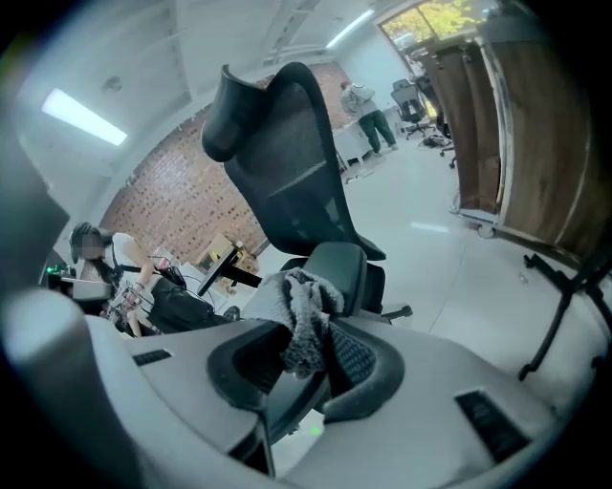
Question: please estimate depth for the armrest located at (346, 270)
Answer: 14.0 cm.

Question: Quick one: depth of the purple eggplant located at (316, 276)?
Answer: Purple eggplant not found.

